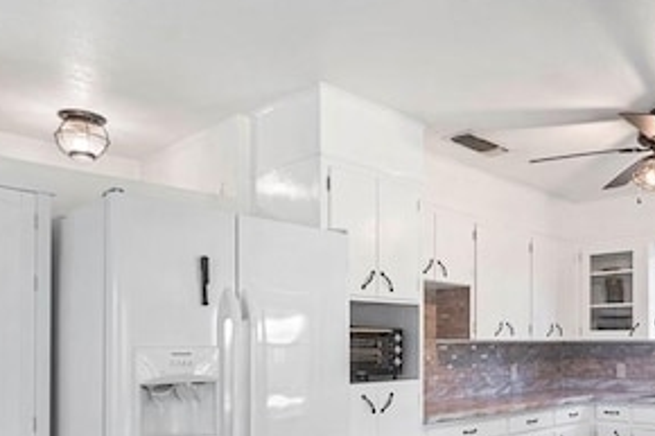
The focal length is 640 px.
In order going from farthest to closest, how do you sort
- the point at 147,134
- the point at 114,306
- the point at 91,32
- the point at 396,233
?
the point at 147,134
the point at 396,233
the point at 91,32
the point at 114,306

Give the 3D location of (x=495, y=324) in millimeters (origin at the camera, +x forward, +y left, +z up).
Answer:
(4200, -1149, -719)

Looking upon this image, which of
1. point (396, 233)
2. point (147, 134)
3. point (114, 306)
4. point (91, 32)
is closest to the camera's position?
point (114, 306)

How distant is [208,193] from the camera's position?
3.76 meters

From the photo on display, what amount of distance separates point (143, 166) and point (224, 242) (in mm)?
2235

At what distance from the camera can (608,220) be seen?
483 centimetres

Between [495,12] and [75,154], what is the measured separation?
2321 millimetres

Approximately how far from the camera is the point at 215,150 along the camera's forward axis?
378 cm

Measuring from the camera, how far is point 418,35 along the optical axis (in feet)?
8.37

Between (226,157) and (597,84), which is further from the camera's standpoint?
(226,157)

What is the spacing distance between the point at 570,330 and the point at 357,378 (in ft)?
7.96

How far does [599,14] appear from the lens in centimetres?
229

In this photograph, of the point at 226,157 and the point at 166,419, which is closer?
the point at 166,419

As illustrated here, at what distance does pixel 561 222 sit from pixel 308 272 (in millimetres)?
3069

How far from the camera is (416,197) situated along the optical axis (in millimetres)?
3435

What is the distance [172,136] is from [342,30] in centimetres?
167

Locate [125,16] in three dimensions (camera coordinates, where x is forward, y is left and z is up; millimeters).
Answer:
(2595, 687, 688)

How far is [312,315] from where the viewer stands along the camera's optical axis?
2618mm

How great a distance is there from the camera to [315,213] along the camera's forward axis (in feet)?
10.1

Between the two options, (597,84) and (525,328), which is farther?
(525,328)

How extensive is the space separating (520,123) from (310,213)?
122 cm

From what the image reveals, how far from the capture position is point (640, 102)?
9.87 feet

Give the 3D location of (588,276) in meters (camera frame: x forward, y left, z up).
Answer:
(4.87, -2.09, -0.46)
